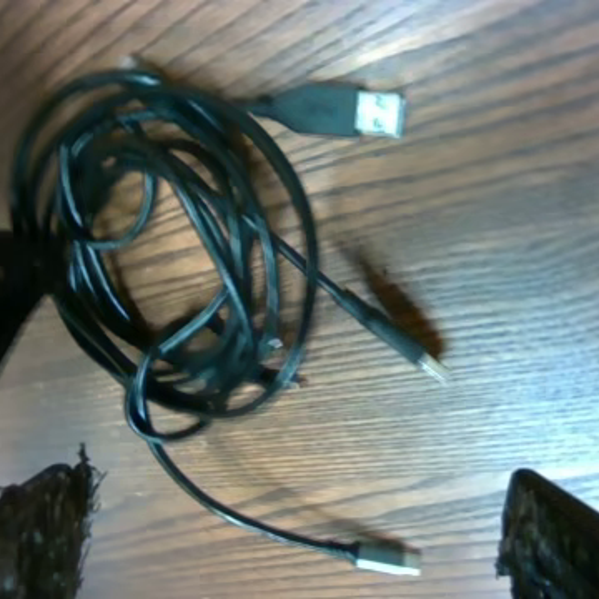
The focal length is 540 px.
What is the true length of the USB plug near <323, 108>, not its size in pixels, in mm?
about 52 mm

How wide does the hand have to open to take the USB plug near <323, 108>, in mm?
about 15 mm

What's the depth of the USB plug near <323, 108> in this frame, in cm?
about 17.3 cm

